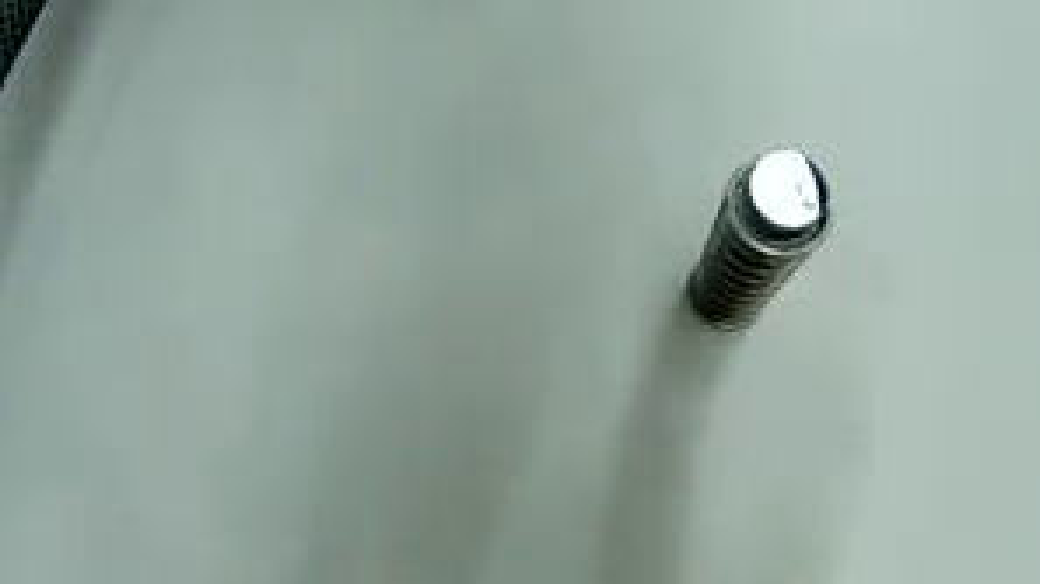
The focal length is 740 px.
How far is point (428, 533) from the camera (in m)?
0.150
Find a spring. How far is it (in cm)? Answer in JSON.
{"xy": [772, 218], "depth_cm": 10.0}
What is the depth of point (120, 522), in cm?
15.0
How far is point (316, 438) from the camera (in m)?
0.154
